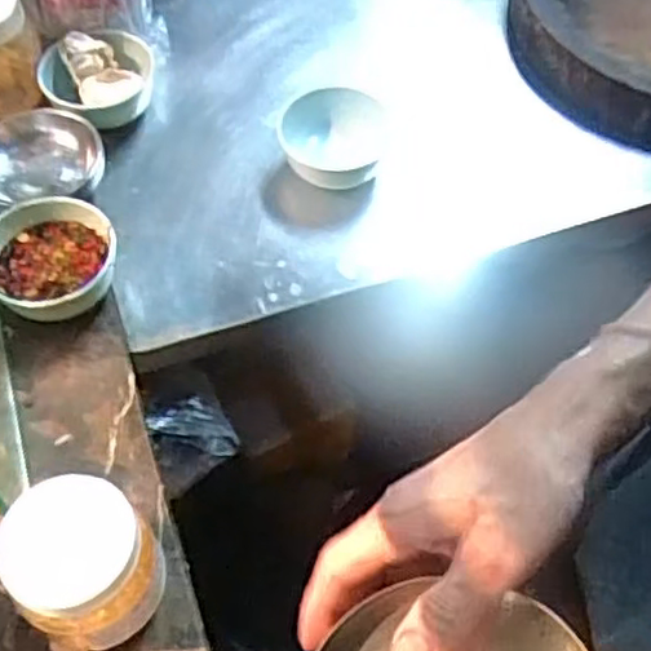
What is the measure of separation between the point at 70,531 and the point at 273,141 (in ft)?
1.364

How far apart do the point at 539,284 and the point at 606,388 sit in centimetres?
44.7

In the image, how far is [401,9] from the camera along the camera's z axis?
0.892 meters

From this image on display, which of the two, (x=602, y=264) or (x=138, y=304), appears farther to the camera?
(x=602, y=264)

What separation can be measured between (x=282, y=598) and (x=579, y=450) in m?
0.891

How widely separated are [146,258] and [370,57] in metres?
0.306

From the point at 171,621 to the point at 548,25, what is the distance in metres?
0.622

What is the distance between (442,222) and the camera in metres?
0.752

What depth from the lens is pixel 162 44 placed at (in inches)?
33.45

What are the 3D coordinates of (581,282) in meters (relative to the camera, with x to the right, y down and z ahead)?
(0.244, -0.041, 0.811)

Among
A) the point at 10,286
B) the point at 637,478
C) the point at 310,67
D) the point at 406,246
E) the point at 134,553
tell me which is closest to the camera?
the point at 637,478

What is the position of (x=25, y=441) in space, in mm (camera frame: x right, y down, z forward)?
(-213, 82, 624)

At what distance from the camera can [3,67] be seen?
77.8 centimetres

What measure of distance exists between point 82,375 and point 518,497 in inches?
15.46

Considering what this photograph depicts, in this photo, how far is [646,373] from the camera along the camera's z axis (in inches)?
14.85

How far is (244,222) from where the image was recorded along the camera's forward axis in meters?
0.747

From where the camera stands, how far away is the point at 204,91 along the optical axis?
841 mm

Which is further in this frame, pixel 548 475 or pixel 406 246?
pixel 406 246

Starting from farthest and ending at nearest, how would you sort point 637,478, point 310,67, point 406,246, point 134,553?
point 310,67, point 406,246, point 134,553, point 637,478

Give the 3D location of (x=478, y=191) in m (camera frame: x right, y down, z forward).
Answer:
(0.137, -0.119, 0.761)

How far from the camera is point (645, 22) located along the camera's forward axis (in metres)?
0.814

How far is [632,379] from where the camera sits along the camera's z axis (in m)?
0.374

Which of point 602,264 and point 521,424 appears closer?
point 521,424
